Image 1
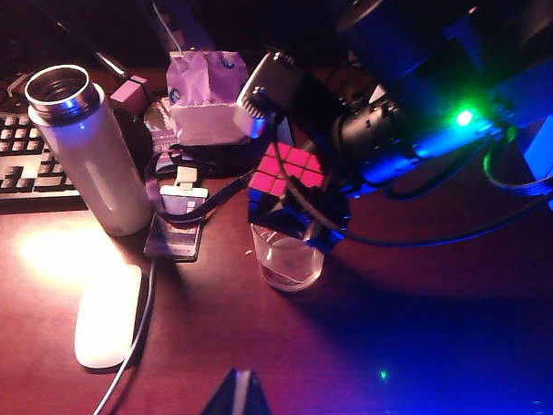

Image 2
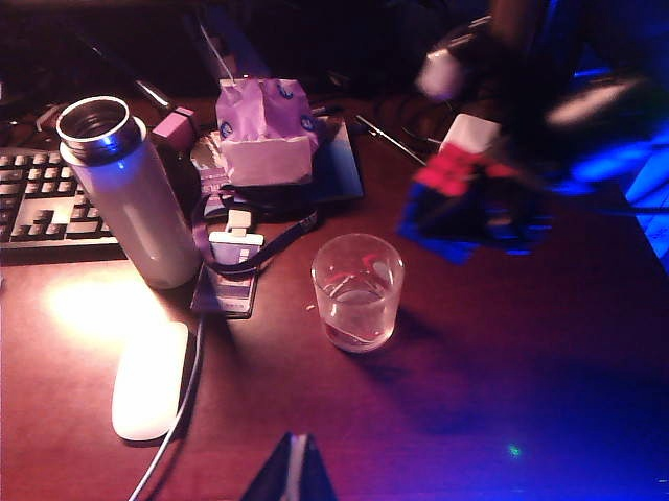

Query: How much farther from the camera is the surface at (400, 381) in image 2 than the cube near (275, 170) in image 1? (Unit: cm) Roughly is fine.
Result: 9 cm
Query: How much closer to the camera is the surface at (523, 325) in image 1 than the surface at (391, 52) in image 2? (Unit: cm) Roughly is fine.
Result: 32 cm
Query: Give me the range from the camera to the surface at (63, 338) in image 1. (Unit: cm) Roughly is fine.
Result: 43 cm
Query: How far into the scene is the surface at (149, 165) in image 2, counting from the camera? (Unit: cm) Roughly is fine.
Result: 40 cm
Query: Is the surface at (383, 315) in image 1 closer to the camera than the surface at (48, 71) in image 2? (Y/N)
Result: Y
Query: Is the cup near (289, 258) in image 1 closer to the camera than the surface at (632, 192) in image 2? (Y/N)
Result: Y
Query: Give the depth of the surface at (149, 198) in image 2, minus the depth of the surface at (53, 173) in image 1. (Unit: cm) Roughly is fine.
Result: -12 cm
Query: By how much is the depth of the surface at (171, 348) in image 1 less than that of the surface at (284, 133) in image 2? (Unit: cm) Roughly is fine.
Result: 11 cm
